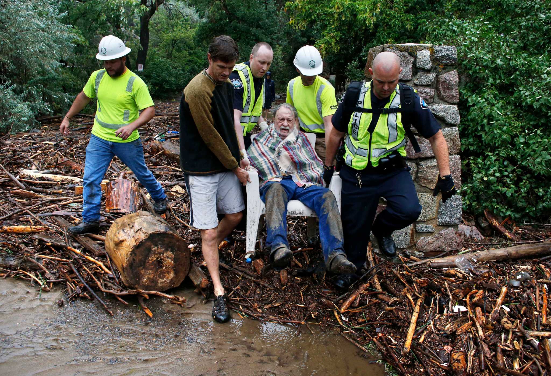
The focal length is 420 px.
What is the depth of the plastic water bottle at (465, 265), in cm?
452.7
